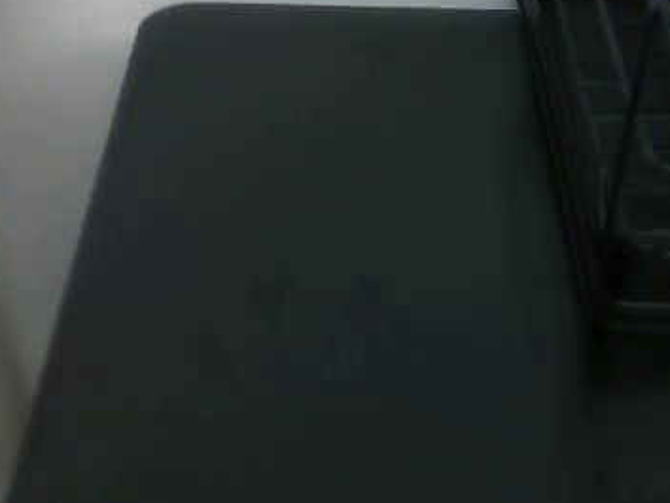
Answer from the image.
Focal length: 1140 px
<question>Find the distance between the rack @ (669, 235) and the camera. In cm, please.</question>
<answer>Approximately 46.2 cm.</answer>
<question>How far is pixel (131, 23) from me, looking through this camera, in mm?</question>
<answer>It's about 701 mm away.</answer>
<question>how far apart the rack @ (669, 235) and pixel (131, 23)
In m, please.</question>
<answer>0.376 m or so.</answer>
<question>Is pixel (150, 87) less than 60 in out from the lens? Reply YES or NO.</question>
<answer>YES</answer>
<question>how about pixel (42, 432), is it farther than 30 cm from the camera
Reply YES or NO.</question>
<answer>YES</answer>
